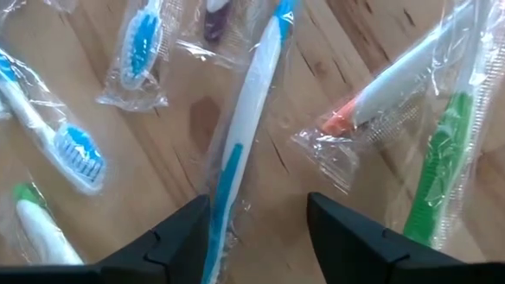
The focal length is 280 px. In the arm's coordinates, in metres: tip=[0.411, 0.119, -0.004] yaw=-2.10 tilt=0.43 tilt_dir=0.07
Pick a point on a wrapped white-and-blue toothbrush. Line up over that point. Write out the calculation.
Wrapped white-and-blue toothbrush: pixel (244, 129)
Spot straight below the gripper: (265, 200)
Error right in the image ≈ -0.007 m
Error up in the image ≈ 0.027 m
Image right, in the arm's axes = (cos(yaw), sin(yaw)) = (cos(-2.10), sin(-2.10)) = (-0.505, -0.863)
Image up, in the arm's axes = (-sin(yaw), cos(yaw)) = (0.863, -0.505)
Move = error right × image right + error up × image up = -0.007 × (-0.505, -0.863) + 0.027 × (0.863, -0.505) = (0.027, -0.008) m
Target = tip + move = (0.411, 0.119) + (0.027, -0.008) = (0.438, 0.111) m
Distance to move = √(0.027² + (-0.008)²) = 0.028 m
Lined up before the move (within 0.02 m)? 0.028 ≥ 0.02, so no
